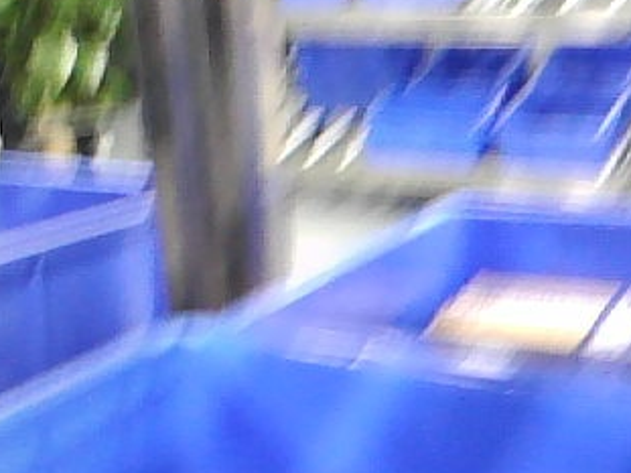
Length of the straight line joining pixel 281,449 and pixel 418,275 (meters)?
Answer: 0.347 meters
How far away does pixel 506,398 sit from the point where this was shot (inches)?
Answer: 19.2 inches
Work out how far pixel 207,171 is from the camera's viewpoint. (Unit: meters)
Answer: 0.843 meters
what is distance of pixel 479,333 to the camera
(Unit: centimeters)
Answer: 81.6 centimeters
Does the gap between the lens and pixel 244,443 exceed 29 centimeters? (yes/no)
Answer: Yes
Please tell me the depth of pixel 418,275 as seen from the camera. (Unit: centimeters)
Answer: 86.7 centimeters
